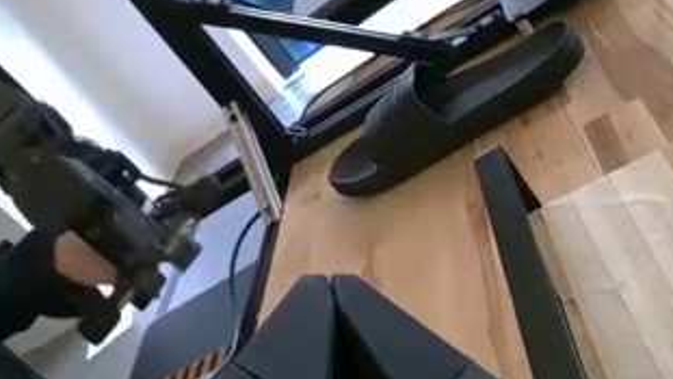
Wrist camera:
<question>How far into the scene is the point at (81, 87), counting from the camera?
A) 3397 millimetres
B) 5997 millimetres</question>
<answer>A</answer>
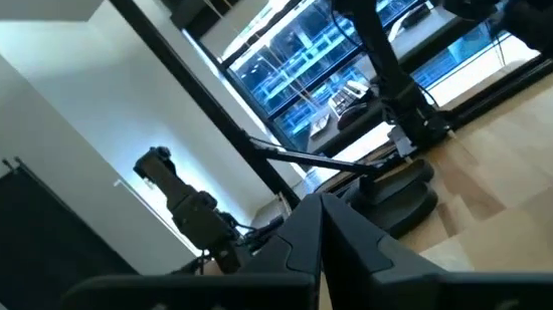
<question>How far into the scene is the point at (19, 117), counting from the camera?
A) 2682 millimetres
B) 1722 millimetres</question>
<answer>A</answer>
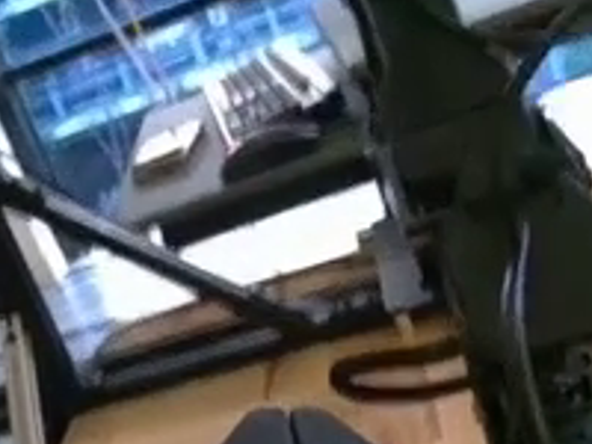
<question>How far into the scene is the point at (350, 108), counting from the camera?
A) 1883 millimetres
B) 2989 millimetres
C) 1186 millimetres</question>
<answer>C</answer>
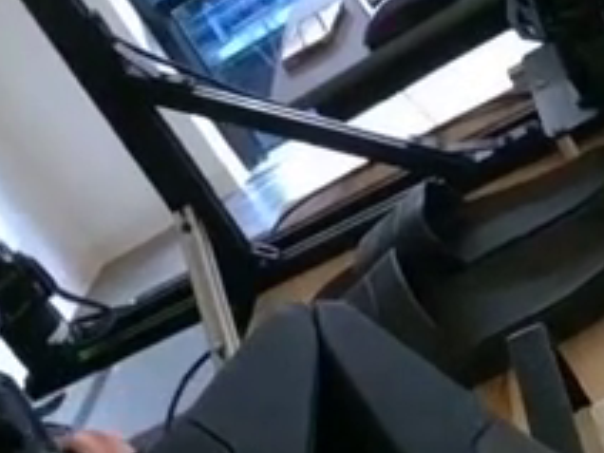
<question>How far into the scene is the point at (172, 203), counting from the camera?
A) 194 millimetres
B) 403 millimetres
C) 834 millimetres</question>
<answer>C</answer>
